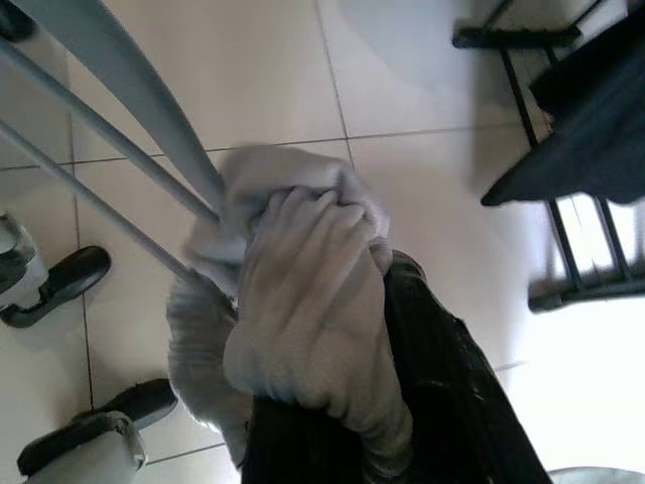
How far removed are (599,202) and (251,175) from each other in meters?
1.083

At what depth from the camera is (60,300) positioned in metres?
0.659

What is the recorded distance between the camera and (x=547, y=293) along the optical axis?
2.903 ft

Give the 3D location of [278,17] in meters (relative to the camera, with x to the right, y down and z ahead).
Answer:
(-0.091, -0.482, 0.885)

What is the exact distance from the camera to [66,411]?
0.667 meters

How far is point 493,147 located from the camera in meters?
0.924

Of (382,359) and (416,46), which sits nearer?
(382,359)

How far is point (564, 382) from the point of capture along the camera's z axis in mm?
861

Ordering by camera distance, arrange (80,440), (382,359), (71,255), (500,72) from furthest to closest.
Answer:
(500,72) → (71,255) → (80,440) → (382,359)

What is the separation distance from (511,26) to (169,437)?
116.2cm

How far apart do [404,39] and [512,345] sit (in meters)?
0.722

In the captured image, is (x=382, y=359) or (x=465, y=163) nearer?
(x=382, y=359)

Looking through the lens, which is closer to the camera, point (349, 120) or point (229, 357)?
point (229, 357)

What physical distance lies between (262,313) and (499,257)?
0.914 m

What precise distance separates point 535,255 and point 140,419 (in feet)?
2.790

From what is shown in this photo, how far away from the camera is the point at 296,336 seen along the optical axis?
2.36 inches

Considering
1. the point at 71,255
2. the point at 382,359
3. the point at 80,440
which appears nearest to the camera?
the point at 382,359

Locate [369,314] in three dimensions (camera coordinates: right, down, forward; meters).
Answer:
(0.008, 0.013, 0.065)

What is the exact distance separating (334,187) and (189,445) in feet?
2.554

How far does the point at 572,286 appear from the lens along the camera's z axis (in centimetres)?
89.1

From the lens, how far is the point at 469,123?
3.029 feet

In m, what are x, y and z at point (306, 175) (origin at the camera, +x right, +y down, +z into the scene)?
(-0.003, -0.012, 0.079)

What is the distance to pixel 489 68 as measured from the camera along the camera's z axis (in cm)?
95.1
